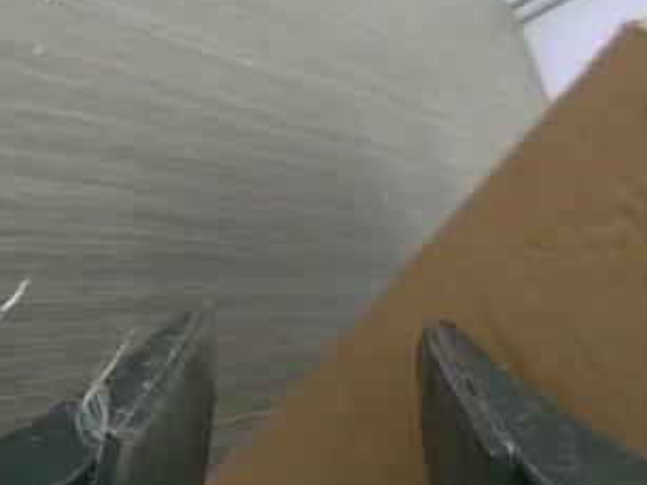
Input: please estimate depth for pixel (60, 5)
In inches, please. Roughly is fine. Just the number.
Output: 12
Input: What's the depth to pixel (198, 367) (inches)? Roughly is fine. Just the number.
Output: 5
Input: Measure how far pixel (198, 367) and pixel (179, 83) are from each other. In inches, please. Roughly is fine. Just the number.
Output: 9
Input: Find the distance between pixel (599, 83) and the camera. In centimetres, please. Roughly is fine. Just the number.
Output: 15
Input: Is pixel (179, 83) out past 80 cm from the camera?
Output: no
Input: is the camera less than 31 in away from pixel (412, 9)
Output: yes
